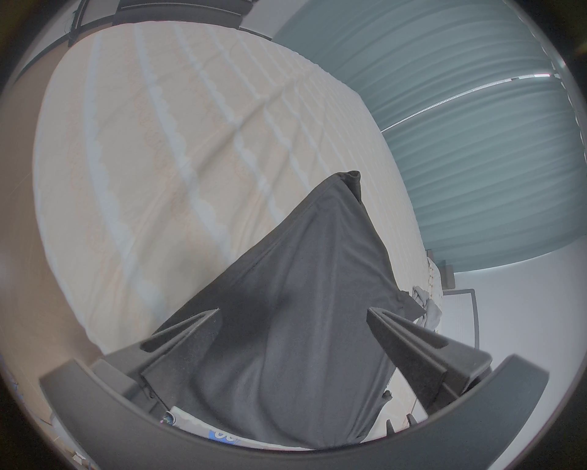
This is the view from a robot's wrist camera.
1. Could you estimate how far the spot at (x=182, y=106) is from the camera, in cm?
Around 12 centimetres.
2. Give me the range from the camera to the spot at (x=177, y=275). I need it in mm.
106 millimetres or so.
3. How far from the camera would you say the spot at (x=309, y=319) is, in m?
About 0.18 metres.
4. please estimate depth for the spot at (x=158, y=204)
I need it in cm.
10 centimetres from the camera.
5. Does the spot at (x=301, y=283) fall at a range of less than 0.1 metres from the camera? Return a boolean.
False
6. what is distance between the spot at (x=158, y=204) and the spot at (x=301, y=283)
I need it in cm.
16 centimetres or so.
